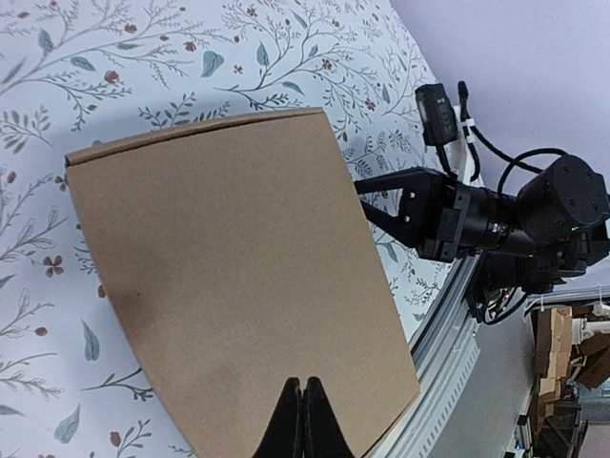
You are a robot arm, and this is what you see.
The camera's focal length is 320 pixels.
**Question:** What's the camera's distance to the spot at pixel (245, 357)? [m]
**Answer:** 0.164m

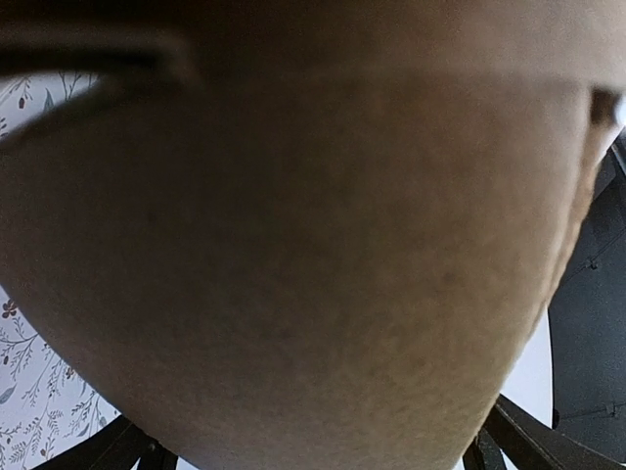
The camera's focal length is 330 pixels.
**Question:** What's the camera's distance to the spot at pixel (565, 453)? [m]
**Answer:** 0.046m

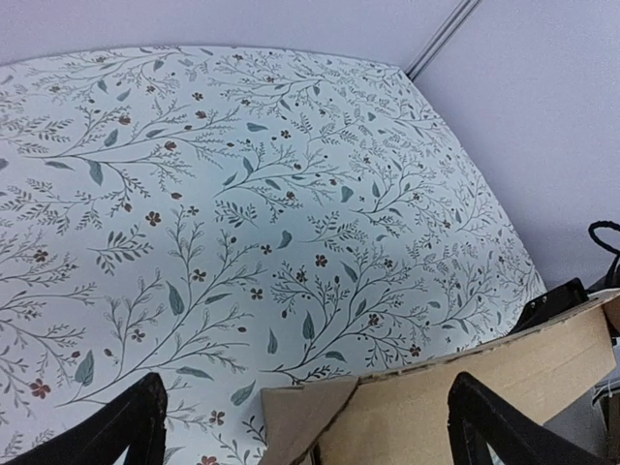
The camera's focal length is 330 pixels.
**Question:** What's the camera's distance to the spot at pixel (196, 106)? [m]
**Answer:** 0.428m

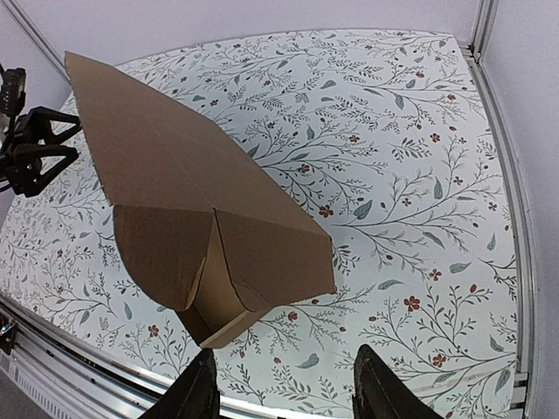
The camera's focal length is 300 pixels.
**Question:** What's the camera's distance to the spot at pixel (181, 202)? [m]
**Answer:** 0.146m

